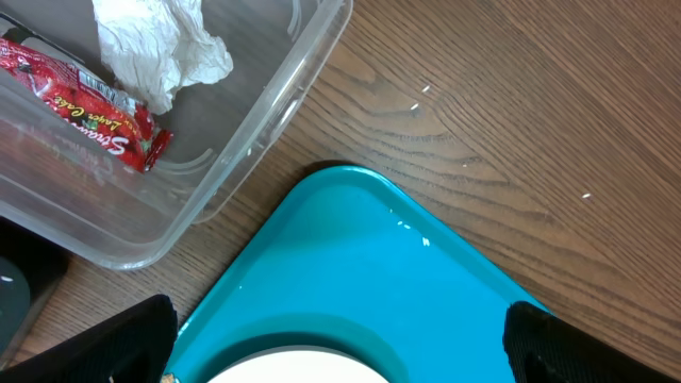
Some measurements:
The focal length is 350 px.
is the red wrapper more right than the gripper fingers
no

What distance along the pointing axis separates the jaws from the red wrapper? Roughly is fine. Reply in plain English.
Approx. 12 cm.

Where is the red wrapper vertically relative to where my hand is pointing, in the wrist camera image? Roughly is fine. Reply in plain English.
A correction of 3 cm up.

